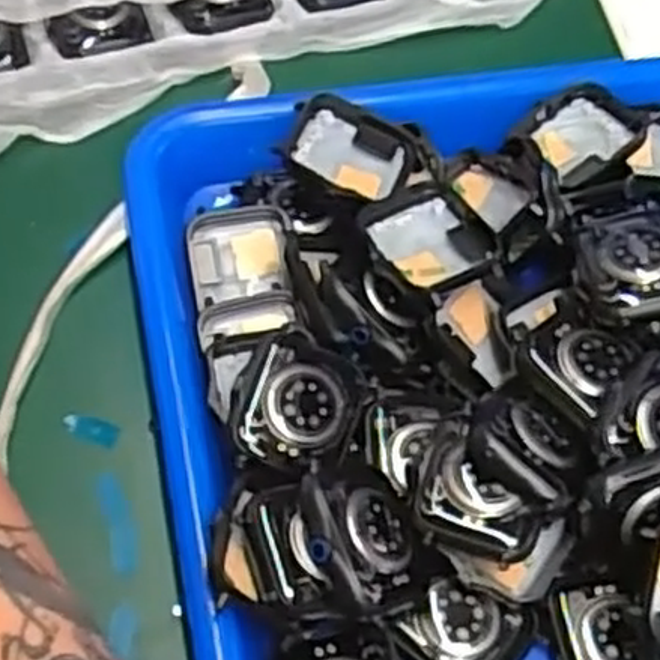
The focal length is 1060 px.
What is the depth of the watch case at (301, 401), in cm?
31.9
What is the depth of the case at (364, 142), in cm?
36.9
